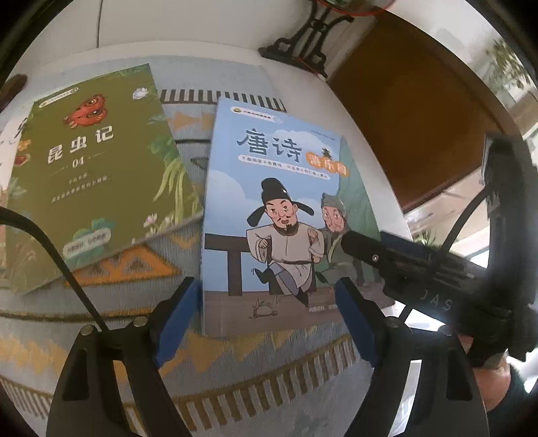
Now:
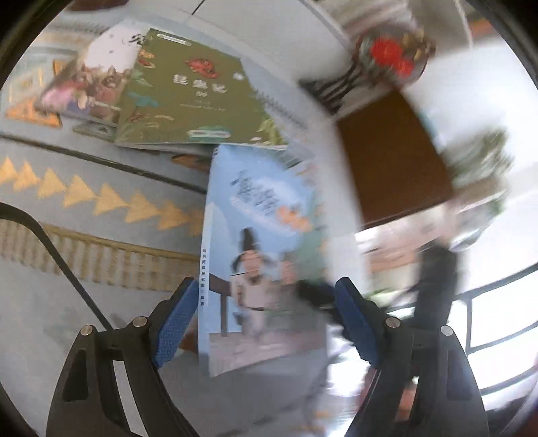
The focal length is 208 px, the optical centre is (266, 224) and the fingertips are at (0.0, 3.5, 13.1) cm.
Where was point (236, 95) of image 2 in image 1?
[129, 131]
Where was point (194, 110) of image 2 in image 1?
[67, 200]
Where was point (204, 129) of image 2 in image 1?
[80, 237]
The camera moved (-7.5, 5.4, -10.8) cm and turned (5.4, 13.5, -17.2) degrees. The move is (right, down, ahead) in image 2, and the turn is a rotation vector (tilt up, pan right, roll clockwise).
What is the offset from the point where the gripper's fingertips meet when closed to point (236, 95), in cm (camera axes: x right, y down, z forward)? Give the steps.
Match in image 1: (129, 131)
Lens distortion: too large to triangulate
Depth ≈ 21.3 cm
Right of the camera ≈ -3.6 cm
Down from the camera ≈ -15.5 cm
From the fingertips = (right, down, depth) − fingertips = (-3.6, -15.5, 21.3) − (0.0, 3.5, 13.1) = (-3.6, -19.0, 8.2) cm
Between the fingers? no
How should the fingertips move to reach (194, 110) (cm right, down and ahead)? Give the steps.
Match in image 1: (67, 200)
Lens distortion: too large to triangulate
Depth ≈ 16.6 cm
Right of the camera ≈ -6.8 cm
Down from the camera ≈ -10.8 cm
From the fingertips = (right, down, depth) − fingertips = (-6.8, -10.8, 16.6) − (0.0, 3.5, 13.1) = (-6.8, -14.3, 3.5) cm
Between the fingers? no
